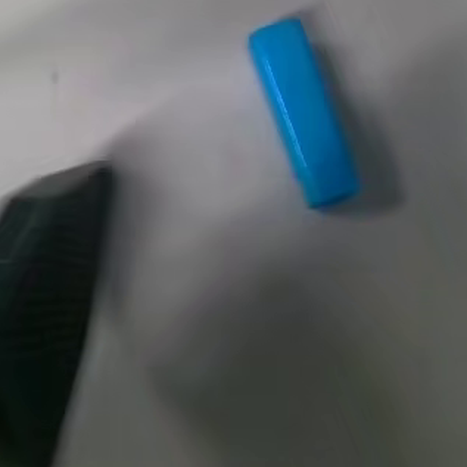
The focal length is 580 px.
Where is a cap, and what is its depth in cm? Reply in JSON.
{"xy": [302, 112], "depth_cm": 10.1}
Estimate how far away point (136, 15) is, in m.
0.114
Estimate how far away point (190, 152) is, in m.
0.104
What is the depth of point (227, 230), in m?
0.101
